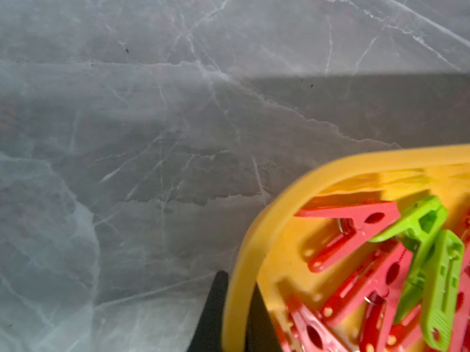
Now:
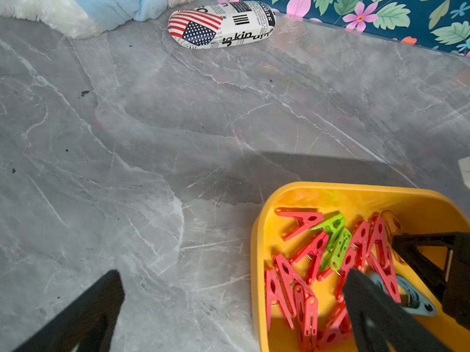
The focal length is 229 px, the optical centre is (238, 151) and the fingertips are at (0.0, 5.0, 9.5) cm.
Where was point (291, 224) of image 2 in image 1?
[325, 230]
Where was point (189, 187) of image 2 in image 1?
[105, 180]
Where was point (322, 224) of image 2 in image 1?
[397, 228]
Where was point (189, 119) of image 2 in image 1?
[98, 37]
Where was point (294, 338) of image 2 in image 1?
out of view
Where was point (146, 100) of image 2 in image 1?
[5, 9]
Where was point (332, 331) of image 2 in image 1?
out of view
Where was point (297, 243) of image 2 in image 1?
[341, 271]
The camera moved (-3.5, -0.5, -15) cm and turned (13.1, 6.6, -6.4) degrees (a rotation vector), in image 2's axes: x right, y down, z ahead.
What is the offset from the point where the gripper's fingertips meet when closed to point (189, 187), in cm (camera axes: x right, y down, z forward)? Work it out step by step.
Match in image 1: (105, 180)
Lens distortion: small
Without the rotation = (105, 180) rotated by (-13.1, -6.6, 6.4) degrees = (53, 221)
Parallax in x = 53 − 189 = -136 px
Pixels from centre = 53 − 238 = -185 px
Depth = (focal length × move right − pixels from centre × move ahead) / parallax = (229 × (-3.5) − (-185) × (-15)) / (-136) = (-801.5 − 2775) / (-136) = -3576.5 / (-136) = 26.3 cm
Right of the camera ≈ -5.7 cm
Down from the camera ≈ 3.9 cm
Offset = (right, down, depth) − fingertips = (-5.7, 3.9, 26.3) − (0.0, 5.0, 9.5) = (-5.7, -1.1, 16.8) cm
Between the fingers? no
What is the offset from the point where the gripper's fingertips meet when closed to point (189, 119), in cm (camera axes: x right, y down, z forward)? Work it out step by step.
Match in image 1: (98, 37)
Lens distortion: small
Without the rotation = (98, 37) rotated by (-13.1, -6.6, 6.4) degrees = (85, 75)
Parallax in x = 85 − 189 = -104 px
Pixels from centre = 85 − 238 = -153 px
Depth = (focal length × move right − pixels from centre × move ahead) / parallax = (229 × (-3.5) − (-153) × (-15)) / (-104) = (-801.5 − 2295) / (-104) = -3096.5 / (-104) = 29.8 cm
Right of the camera ≈ -6.3 cm
Down from the camera ≈ -3.9 cm
Offset = (right, down, depth) − fingertips = (-6.3, -3.9, 29.8) − (0.0, 5.0, 9.5) = (-6.3, -8.9, 20.3) cm
Between the fingers? no
